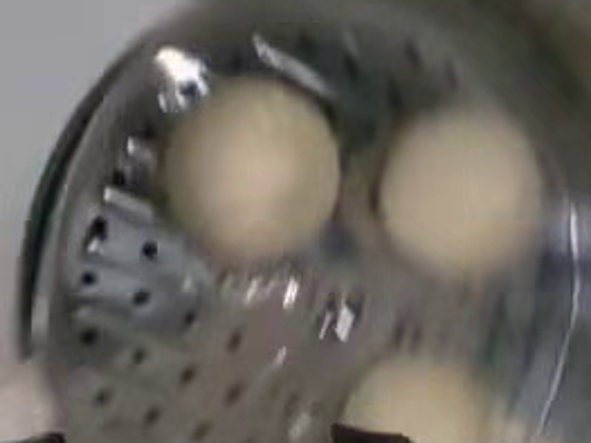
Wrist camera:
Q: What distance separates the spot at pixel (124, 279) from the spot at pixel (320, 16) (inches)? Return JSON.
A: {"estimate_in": 5.7}
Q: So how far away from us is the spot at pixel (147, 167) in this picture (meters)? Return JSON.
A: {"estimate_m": 0.318}
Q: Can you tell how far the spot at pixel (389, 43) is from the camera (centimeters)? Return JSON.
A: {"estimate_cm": 36.3}
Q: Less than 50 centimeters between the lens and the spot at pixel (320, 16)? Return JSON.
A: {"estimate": true}
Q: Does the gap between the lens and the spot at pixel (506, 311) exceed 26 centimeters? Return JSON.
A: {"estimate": true}
